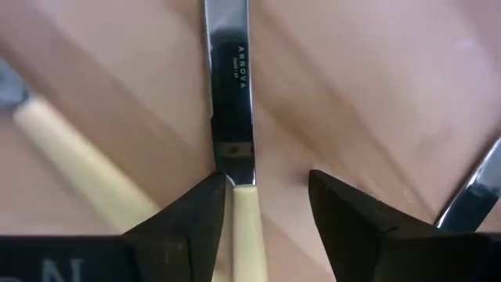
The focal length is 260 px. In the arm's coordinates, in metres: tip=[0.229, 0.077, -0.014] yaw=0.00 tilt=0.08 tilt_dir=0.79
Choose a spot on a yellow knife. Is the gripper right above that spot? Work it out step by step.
Yellow knife: at (234, 110)
Where the gripper would land: (273, 182)
Gap right in the picture ≈ -0.017 m
Gap up in the picture ≈ 0.032 m
Picture right, in the arm's axes = (cos(yaw), sin(yaw)) = (cos(0.00), sin(0.00)) = (1.000, 0.000)
Picture up, in the arm's axes = (-sin(yaw), cos(yaw)) = (0.000, 1.000)
Move = gap right * picture right + gap up * picture up = -0.017 * (1.000, 0.000) + 0.032 * (0.000, 1.000) = (-0.017, 0.032) m
New position = tip + move = (0.229, 0.077) + (-0.017, 0.032) = (0.212, 0.109) m
Length of the move = sqrt((-0.017)^2 + 0.032^2) = 0.036 m
Lined up (within 0.02 m)? 0.036 >= 0.02, so no
